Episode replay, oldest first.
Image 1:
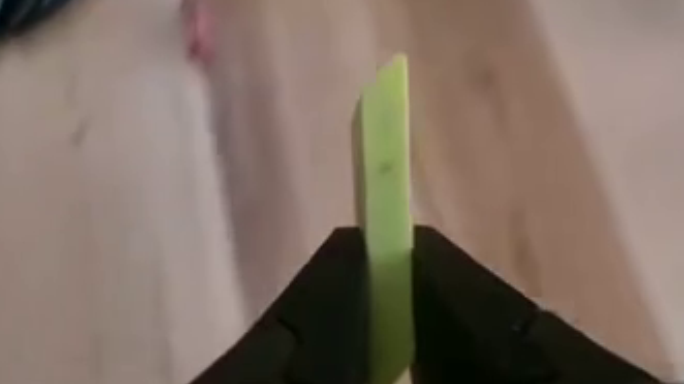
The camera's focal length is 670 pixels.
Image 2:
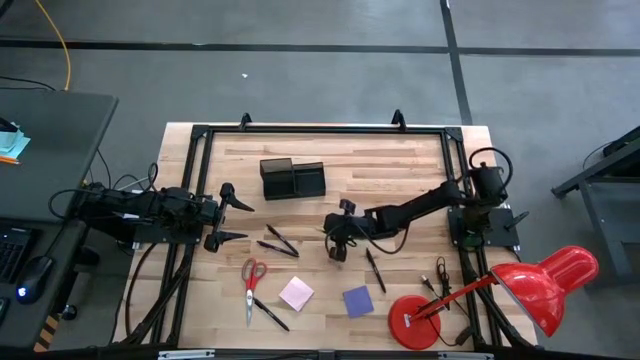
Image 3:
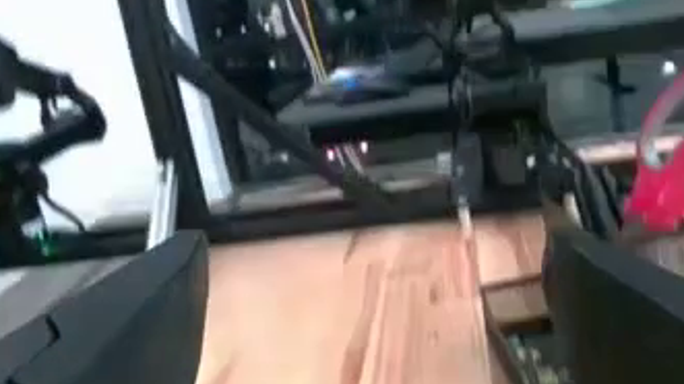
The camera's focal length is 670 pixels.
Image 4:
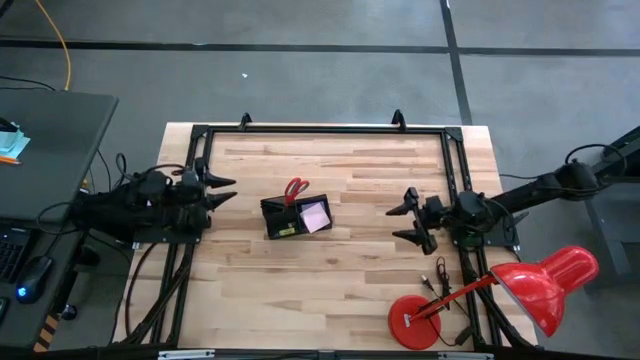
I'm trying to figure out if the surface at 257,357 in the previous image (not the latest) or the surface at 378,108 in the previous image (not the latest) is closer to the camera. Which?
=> the surface at 257,357 in the previous image (not the latest)
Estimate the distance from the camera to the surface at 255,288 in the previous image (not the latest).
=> 64.7 cm
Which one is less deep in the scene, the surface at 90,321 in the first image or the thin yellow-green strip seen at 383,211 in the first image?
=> the thin yellow-green strip seen at 383,211 in the first image
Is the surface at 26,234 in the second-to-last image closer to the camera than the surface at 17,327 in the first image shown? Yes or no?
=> no
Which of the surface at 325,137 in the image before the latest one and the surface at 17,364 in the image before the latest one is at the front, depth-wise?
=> the surface at 17,364 in the image before the latest one
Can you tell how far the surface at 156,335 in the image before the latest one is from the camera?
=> 8.0 cm
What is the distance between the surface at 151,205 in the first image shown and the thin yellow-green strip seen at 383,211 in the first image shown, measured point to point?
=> 7.3 cm
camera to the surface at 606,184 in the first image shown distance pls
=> 16.1 cm
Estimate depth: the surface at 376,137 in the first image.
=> 9.9 cm
